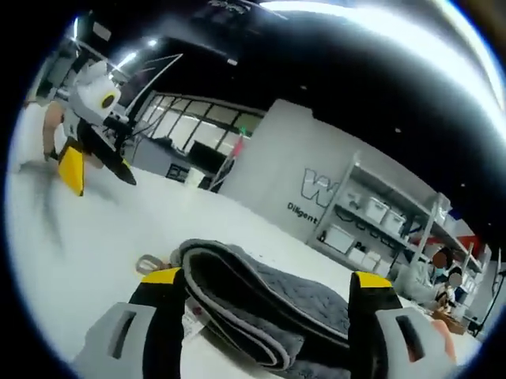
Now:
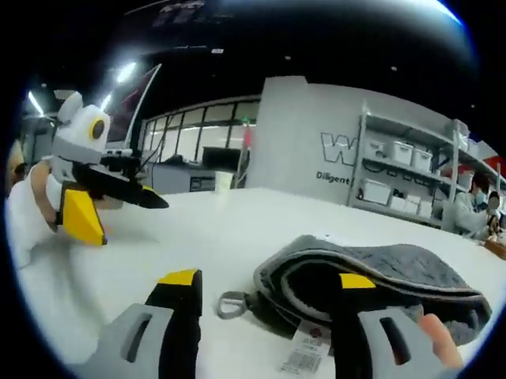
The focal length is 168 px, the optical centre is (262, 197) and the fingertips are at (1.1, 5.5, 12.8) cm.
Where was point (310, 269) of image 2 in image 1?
[205, 260]
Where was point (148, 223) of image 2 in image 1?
[117, 189]
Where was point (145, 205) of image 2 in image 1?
[119, 176]
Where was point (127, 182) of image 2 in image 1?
[113, 152]
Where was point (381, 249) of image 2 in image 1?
[286, 275]
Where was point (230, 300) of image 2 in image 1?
[149, 262]
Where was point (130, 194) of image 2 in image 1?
[111, 162]
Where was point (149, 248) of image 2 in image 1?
[112, 210]
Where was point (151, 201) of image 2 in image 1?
[124, 174]
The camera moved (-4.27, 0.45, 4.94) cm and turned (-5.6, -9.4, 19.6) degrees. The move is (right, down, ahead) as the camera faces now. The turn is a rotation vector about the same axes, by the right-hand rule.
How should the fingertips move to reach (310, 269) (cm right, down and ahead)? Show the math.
Same point in image 1: (205, 260)
Lens distortion: too large to triangulate
Depth by eye ~ 12.0 cm
Right of the camera ~ 3.8 cm
Down from the camera ~ 5.7 cm
From the fingertips = (right, down, depth) - fingertips = (3.8, 5.7, 12.0) - (1.1, 5.5, 12.8) = (2.7, 0.2, -0.8) cm
If I closed now, would that point be between the fingertips? maybe
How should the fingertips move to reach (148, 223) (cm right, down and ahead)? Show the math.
Same point in image 1: (117, 189)
Lens distortion: too large to triangulate
Depth by eye ~ 26.1 cm
Right of the camera ~ -21.6 cm
Down from the camera ~ 4.9 cm
From the fingertips = (right, down, depth) - fingertips = (-21.6, 4.9, 26.1) - (1.1, 5.5, 12.8) = (-22.7, -0.6, 13.3) cm
If I closed now, would that point be between the fingertips? no
